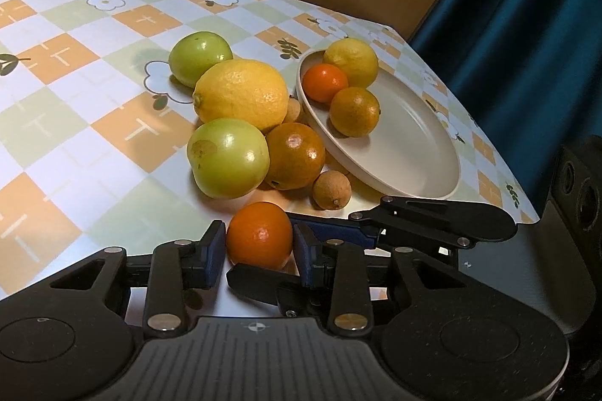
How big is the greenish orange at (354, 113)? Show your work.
Actual size: about 4.3 cm
Opposite edges: (354, 87), (354, 137)
Size in the image = 137 - 87 = 50 px
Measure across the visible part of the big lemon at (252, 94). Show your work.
Actual size: about 6.3 cm
Opposite edges: (195, 85), (288, 101)
Size in the image = sqrt((288 - 195)^2 + (101 - 85)^2) = 94 px
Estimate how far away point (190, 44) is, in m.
0.221
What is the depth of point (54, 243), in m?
0.135
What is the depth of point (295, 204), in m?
0.211
